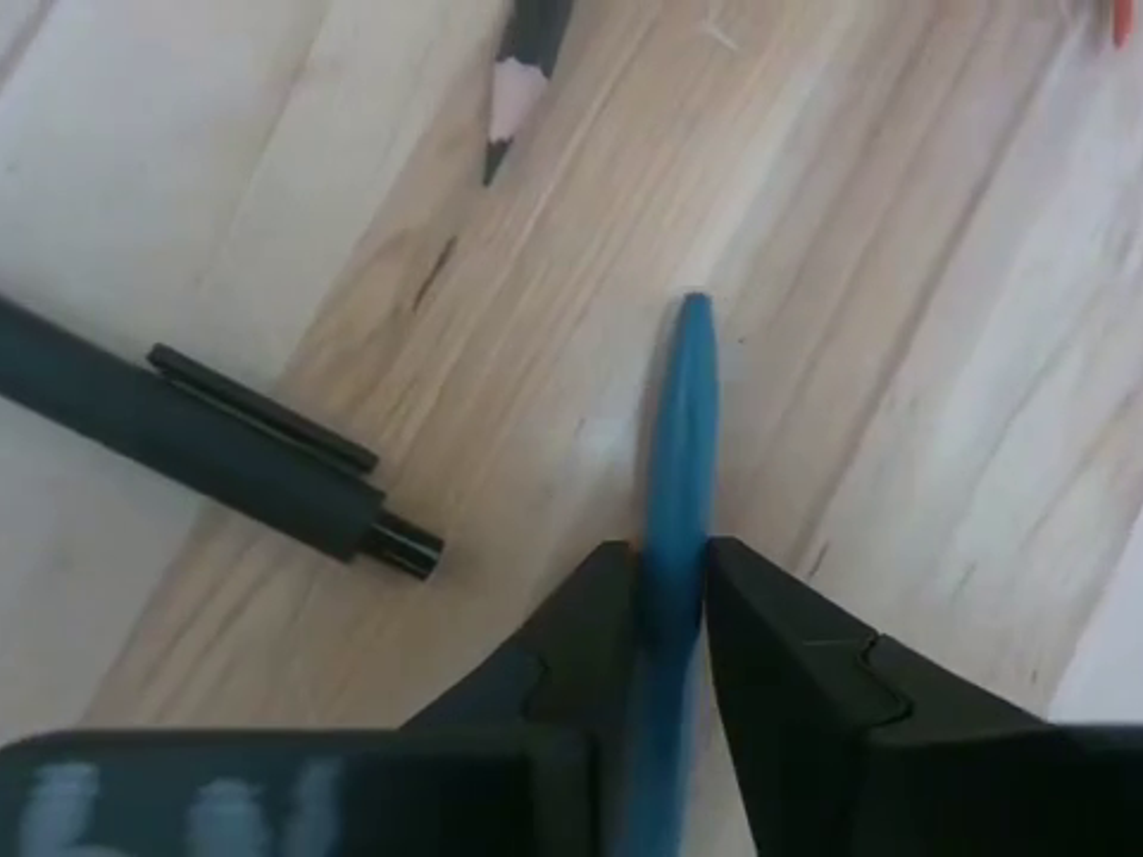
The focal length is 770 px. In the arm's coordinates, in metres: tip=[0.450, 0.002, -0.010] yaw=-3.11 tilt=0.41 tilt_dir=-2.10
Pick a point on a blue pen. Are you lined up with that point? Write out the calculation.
Blue pen: at (679, 453)
Going straight down, the gripper lands at: (669, 561)
Gap right in the image ≈ 0.001 m
Gap up in the image ≈ 0.015 m
Image right, in the arm's axes = (cos(yaw), sin(yaw)) = (cos(-3.11), sin(-3.11)) = (-1.000, -0.032)
Image up, in the arm's axes = (-sin(yaw), cos(yaw)) = (0.032, -1.000)
Move = gap right × image right + gap up × image up = 0.001 × (-1.000, -0.032) + 0.015 × (0.032, -1.000) = (-0.001, -0.015) m
New position = tip + move = (0.450, 0.002) + (-0.001, -0.015) = (0.449, -0.013) m
Distance to move = √((-0.001)² + (-0.015)²) = 0.015 m
Lined up (within 0.02 m)? 0.015 < 0.02, so yes
